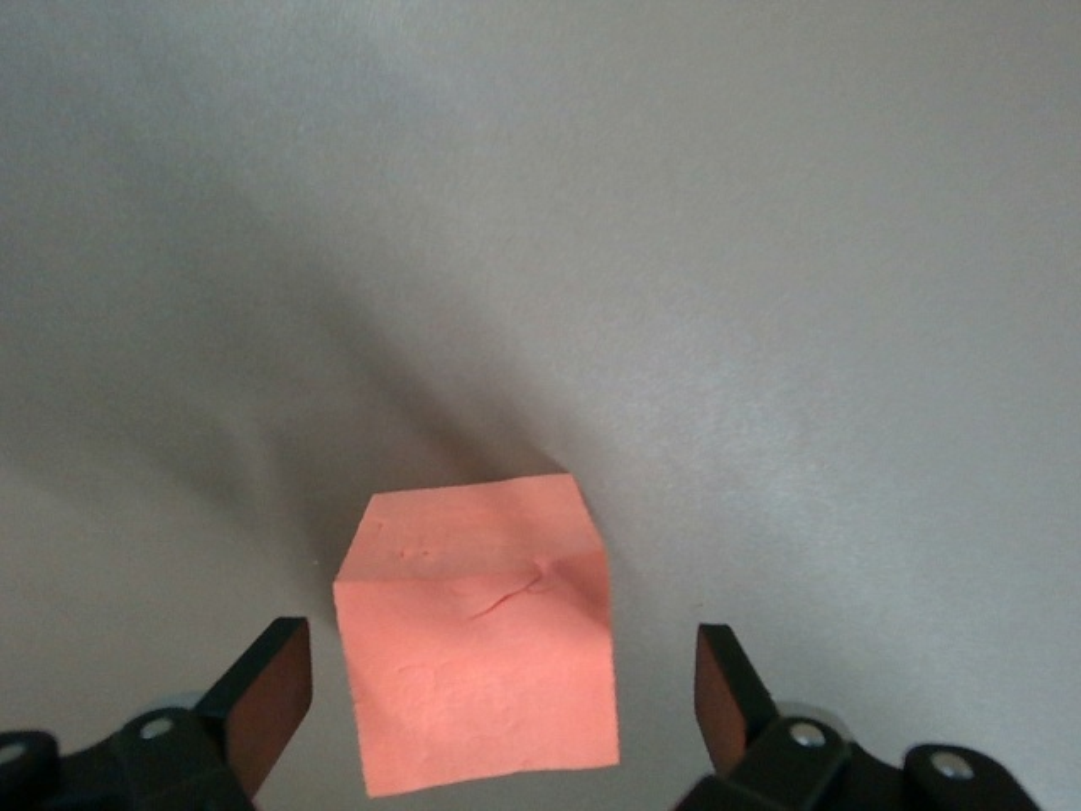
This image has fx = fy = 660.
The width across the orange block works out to 2in.
